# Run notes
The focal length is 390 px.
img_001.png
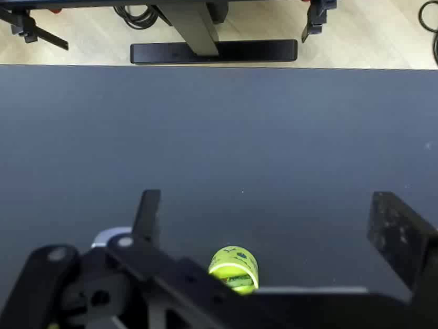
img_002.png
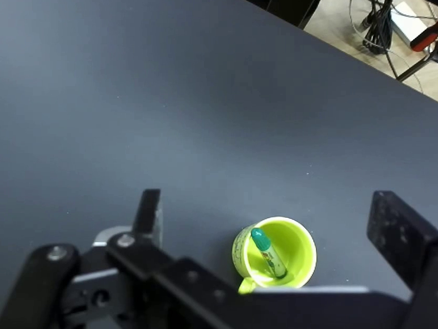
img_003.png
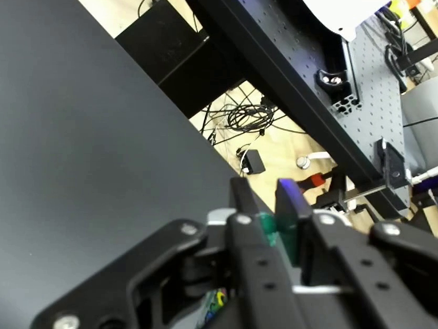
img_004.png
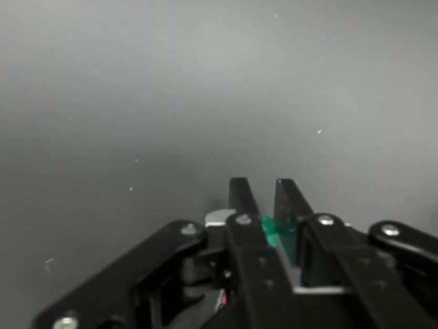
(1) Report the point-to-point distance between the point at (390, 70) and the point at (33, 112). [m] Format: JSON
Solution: {"value_m": 0.203}
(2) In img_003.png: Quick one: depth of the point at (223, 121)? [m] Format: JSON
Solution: {"value_m": 1.587}
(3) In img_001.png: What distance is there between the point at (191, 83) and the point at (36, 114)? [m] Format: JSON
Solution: {"value_m": 0.300}
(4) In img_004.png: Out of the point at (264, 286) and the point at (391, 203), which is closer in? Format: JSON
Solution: {"value": "point at (264, 286)"}
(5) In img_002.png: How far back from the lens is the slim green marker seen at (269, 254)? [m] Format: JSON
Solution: {"value_m": 0.471}
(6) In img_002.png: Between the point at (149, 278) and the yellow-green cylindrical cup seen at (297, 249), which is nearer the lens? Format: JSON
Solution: {"value": "point at (149, 278)"}
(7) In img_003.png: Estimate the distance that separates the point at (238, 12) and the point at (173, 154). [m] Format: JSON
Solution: {"value_m": 0.189}
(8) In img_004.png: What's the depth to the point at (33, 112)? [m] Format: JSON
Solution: {"value_m": 0.209}
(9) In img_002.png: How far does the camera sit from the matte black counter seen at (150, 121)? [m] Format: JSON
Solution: {"value_m": 0.572}
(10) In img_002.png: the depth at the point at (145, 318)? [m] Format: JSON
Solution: {"value_m": 0.103}
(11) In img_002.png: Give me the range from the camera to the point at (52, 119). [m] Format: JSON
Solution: {"value_m": 0.554}
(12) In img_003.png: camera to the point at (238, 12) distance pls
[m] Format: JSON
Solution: {"value_m": 0.466}
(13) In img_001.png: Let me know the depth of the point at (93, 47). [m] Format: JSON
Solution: {"value_m": 1.430}
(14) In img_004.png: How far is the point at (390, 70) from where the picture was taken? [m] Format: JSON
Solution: {"value_m": 0.227}
